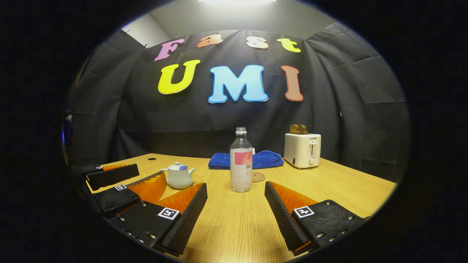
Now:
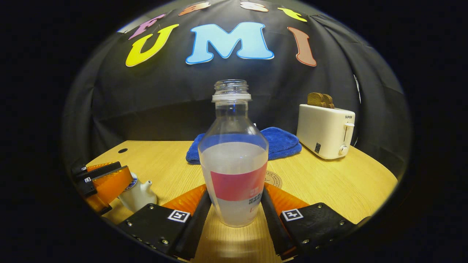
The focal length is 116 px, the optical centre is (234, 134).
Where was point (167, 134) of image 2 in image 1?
[190, 151]
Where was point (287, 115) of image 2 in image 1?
[279, 142]
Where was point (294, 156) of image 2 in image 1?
[278, 167]
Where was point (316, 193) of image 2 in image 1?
[286, 183]
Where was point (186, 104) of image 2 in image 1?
[207, 132]
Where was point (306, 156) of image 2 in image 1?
[286, 167]
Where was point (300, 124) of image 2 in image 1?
[285, 146]
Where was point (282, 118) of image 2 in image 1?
[275, 145]
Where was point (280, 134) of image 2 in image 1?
[270, 154]
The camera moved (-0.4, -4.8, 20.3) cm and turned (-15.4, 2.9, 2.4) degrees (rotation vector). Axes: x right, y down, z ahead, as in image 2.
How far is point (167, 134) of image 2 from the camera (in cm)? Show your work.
Match in image 1: (190, 151)
Lens distortion: too large to triangulate
Depth: about 45.0 cm
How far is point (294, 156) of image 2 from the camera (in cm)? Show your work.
Match in image 1: (278, 167)
Lens distortion: too large to triangulate
Depth: about 30.6 cm
